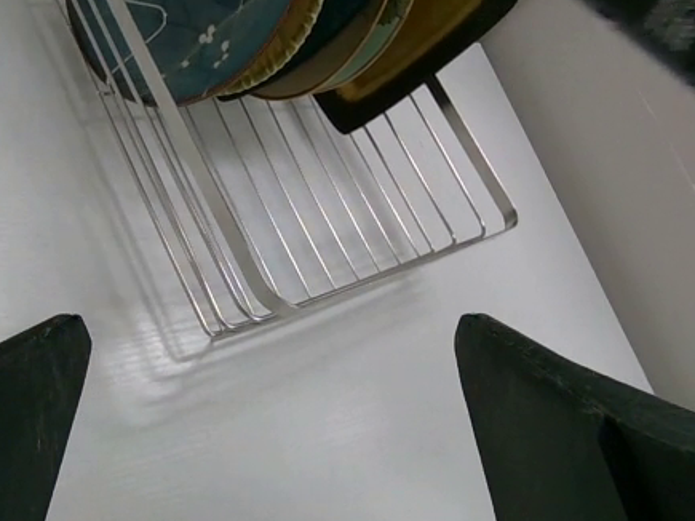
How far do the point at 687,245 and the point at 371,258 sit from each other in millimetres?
493

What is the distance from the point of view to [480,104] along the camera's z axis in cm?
89.0

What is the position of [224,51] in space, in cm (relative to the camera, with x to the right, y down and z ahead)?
(-8.2, -13.8, 40.7)

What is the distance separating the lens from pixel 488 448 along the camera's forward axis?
134 mm

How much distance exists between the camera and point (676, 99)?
0.847 metres

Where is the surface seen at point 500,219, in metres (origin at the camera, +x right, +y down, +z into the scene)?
(0.185, -0.050, 0.777)

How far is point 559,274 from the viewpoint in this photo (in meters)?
0.815

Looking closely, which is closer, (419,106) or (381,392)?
(381,392)

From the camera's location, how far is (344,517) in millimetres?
438

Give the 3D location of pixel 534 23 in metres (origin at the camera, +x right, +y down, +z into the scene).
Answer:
(0.286, -0.366, 0.983)

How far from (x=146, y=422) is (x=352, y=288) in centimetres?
15.2

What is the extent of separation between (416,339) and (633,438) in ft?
1.641

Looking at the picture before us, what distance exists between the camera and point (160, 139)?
0.474m

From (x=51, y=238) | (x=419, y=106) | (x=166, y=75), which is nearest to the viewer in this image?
(x=51, y=238)

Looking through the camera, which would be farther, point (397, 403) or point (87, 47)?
point (397, 403)

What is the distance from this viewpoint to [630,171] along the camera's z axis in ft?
2.921

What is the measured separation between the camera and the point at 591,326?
0.810 metres

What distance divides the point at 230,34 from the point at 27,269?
197 millimetres

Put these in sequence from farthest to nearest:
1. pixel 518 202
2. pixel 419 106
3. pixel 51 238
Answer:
1. pixel 518 202
2. pixel 419 106
3. pixel 51 238

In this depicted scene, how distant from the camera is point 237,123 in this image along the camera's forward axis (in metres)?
0.546

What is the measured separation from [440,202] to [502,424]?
593 mm

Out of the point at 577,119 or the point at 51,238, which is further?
the point at 577,119

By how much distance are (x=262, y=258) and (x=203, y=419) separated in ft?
0.473
